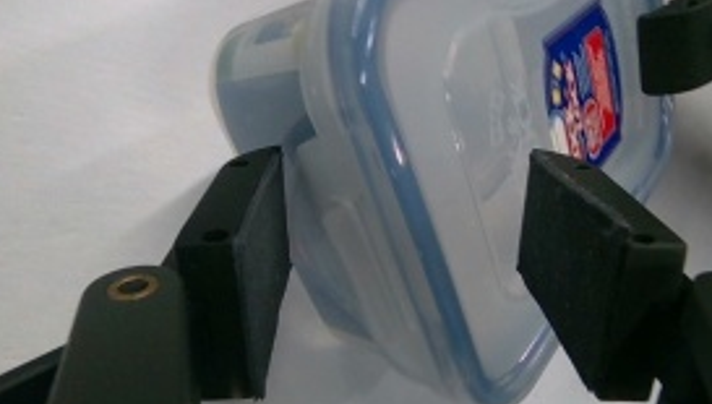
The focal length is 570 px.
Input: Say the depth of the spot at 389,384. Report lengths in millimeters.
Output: 146
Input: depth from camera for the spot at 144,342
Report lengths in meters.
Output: 0.064
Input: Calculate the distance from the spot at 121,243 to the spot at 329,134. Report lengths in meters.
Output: 0.065
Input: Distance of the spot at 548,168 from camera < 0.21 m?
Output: yes
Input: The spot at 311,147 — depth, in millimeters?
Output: 101
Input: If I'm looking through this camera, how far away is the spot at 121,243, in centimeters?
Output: 13.2
